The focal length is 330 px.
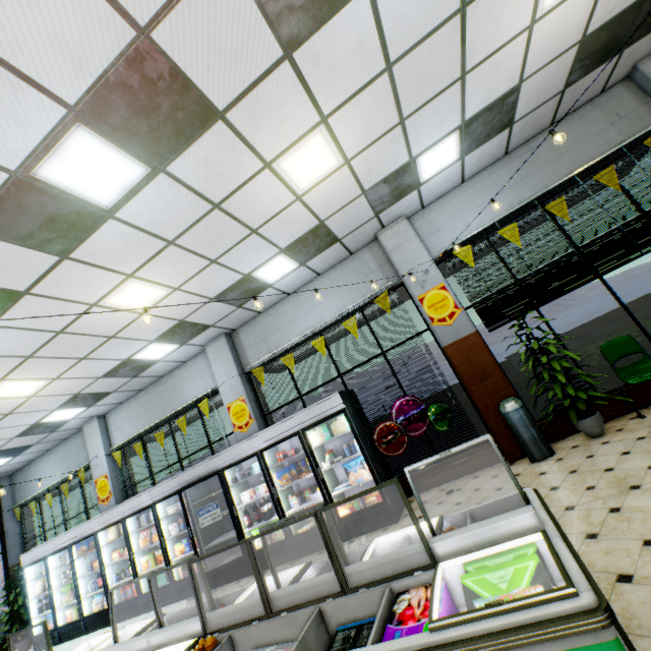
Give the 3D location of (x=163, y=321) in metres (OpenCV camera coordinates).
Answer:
(-3.25, -0.07, 6.52)

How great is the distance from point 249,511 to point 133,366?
168 inches

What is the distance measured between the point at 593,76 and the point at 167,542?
1198 cm

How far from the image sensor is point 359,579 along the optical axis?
2.02 m

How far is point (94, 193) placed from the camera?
3.54 meters

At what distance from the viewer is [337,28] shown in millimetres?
3107

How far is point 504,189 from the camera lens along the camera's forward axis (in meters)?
6.36

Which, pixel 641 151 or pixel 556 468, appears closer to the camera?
pixel 556 468

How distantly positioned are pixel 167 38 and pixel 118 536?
31.8 feet

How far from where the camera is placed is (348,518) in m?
5.58

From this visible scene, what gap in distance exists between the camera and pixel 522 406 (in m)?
5.22

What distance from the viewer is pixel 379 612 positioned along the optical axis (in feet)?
5.56

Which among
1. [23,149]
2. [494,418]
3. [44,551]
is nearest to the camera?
[23,149]

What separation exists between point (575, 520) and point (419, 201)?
561 cm

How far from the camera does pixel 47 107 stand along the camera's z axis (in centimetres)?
270

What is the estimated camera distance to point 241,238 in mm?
5254

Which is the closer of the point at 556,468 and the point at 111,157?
the point at 111,157

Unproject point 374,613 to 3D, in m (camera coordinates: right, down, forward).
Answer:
(0.29, 1.70, 1.92)

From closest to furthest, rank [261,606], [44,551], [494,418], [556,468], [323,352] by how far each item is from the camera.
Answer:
[261,606] < [556,468] < [494,418] < [323,352] < [44,551]

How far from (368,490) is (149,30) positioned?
3.77 meters

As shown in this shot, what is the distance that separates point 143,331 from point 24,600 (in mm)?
9535

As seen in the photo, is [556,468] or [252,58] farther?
[556,468]

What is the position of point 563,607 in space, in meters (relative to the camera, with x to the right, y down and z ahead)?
(0.87, 1.04, 1.20)
